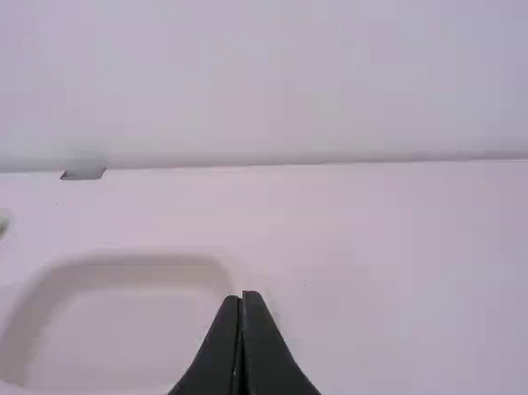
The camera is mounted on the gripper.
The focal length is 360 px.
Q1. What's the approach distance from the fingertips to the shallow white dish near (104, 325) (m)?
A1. 0.158 m

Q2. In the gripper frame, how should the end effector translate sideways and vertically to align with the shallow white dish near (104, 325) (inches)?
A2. Left 4.9 in and down 7.1 in

